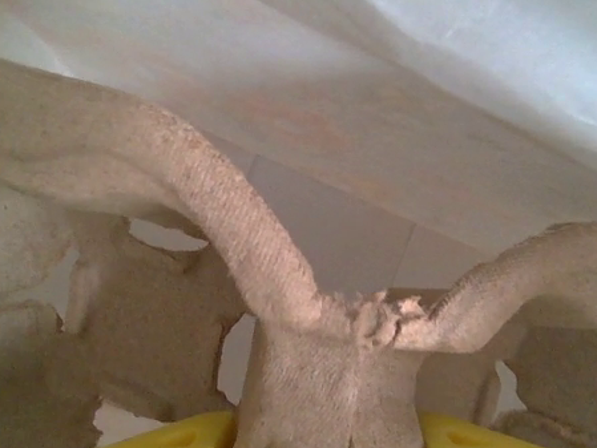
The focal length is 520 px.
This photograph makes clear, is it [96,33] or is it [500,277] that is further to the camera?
[96,33]

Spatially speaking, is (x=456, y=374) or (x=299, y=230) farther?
(x=299, y=230)

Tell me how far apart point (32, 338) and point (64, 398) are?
0.055 feet

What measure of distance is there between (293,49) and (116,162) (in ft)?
0.456

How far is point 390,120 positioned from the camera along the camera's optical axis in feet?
0.689

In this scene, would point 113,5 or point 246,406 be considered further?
point 113,5

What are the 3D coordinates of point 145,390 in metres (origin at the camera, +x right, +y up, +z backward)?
(-0.037, -0.040, -0.126)

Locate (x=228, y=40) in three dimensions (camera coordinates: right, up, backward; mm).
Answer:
(-27, 70, -204)

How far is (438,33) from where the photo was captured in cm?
21.3

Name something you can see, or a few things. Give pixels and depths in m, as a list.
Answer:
- brown pulp cup carrier (334, 360): 0.074 m

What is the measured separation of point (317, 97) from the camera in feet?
0.679

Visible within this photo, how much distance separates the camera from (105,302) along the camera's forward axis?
0.123 metres

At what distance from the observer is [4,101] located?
85 millimetres

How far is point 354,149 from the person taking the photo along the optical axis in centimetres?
20.8

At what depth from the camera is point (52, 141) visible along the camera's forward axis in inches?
3.36

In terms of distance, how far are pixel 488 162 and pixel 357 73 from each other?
6.5cm

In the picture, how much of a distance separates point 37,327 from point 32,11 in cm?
13.1

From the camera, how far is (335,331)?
0.074m
